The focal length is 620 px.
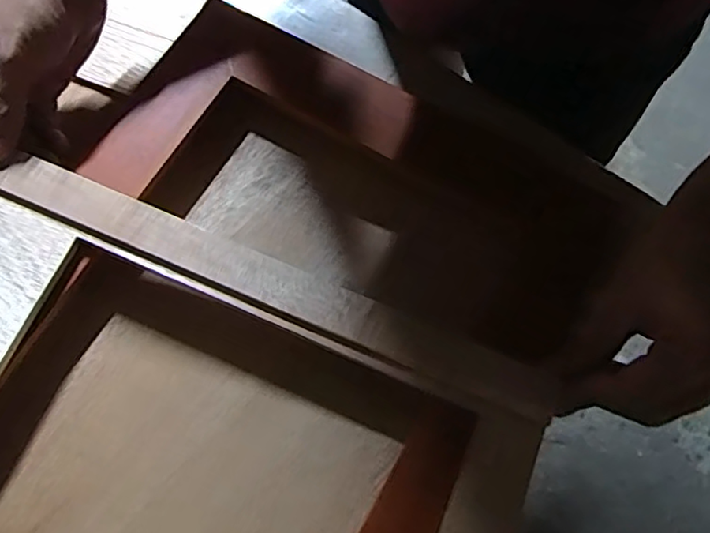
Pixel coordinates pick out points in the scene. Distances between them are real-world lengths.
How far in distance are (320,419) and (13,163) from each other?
0.779ft

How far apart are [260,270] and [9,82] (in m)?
0.178

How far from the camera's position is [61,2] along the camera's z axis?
334mm

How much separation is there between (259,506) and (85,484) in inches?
3.96

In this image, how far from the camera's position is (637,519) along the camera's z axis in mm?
1152

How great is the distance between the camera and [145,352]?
369 mm

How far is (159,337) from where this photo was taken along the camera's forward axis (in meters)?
0.374

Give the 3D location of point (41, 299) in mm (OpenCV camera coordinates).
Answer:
(-177, 19, 339)

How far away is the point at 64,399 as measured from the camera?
0.360 meters

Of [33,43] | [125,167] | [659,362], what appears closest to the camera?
[659,362]

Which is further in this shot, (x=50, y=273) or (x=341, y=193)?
(x=341, y=193)

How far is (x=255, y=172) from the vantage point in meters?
0.410

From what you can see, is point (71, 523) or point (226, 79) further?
point (226, 79)

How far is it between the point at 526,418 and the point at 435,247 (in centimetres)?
11.7

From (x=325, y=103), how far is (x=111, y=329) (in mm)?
197

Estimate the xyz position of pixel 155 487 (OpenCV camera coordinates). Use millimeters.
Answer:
(-114, 125, 350)

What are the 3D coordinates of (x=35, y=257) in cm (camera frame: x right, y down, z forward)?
(-18.3, -0.5, 34.2)

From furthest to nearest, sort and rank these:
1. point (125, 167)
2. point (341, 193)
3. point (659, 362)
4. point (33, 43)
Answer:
point (341, 193) > point (125, 167) > point (33, 43) > point (659, 362)

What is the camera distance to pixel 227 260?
34.4 cm

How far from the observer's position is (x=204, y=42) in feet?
1.325

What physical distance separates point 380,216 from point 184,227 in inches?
5.03

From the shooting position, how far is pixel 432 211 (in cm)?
40.0

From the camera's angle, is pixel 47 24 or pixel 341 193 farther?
pixel 341 193
